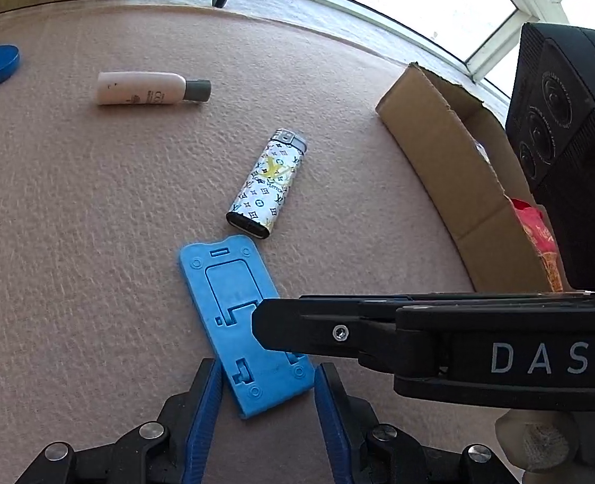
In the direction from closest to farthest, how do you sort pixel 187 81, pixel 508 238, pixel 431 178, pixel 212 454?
1. pixel 212 454
2. pixel 187 81
3. pixel 508 238
4. pixel 431 178

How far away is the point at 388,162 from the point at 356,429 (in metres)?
0.224

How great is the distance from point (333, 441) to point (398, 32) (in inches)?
31.19

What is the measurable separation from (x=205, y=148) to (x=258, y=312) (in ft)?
0.354

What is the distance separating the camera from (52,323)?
0.322 feet

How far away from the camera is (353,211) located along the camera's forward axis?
20.6 cm

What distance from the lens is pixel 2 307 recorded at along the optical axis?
0.089 m

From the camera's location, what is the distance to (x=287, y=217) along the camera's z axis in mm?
178

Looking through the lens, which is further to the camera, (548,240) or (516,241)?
(548,240)

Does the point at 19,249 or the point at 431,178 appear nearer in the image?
the point at 19,249

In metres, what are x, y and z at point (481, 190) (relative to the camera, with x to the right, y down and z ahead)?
(0.138, -0.042, 0.216)

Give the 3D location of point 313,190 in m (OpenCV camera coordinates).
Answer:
(0.010, -0.032, 0.198)

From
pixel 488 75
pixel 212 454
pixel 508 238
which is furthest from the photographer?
pixel 488 75

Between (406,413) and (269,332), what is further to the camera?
(406,413)

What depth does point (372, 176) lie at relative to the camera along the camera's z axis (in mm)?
236

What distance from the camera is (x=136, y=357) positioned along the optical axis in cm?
10.9

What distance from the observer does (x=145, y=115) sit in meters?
0.171

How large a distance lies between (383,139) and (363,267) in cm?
14.7

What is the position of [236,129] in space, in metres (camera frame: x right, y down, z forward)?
(-0.037, -0.072, 0.197)

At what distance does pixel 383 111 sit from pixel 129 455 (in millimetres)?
316

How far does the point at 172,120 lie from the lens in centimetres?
17.8

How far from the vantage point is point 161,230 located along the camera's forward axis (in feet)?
0.461

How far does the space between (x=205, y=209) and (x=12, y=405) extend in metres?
0.125
